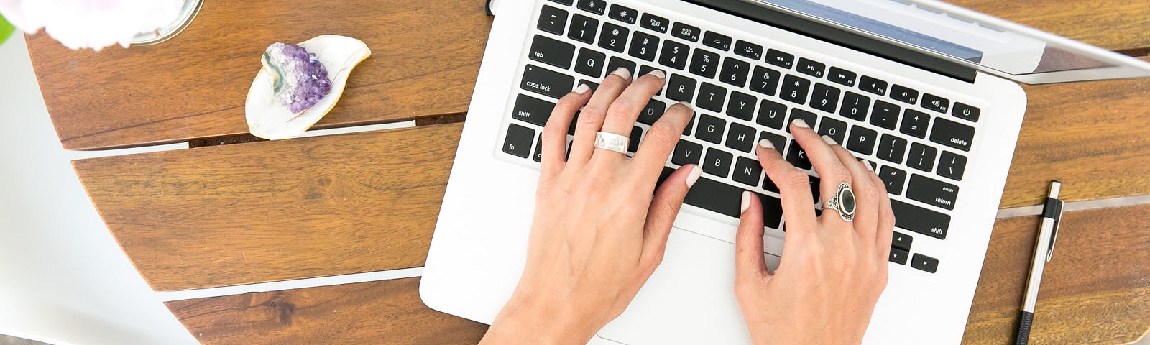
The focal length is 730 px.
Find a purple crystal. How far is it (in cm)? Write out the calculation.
Pixel: (297, 76)
Opposite edges: (275, 43), (314, 105)
Size in pixels = √((314 − 275)² + (105 − 43)²) = 73 px
Real size ≈ 4.4 cm
Depth = focal length × real size ÷ size in pixels = 730 × 4.4 ÷ 73 = 44.0 cm
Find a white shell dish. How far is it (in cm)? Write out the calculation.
Pixel: (302, 121)
Opposite edges: (251, 131), (362, 42)
Size in pixels = √((362 − 251)² + (131 − 42)²) = 142 px
Real size ≈ 9.0 cm
Depth = focal length × real size ÷ size in pixels = 730 × 9.0 ÷ 142 = 46.3 cm
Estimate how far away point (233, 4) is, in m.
0.47
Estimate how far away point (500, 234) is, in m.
0.45
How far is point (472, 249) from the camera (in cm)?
44.8
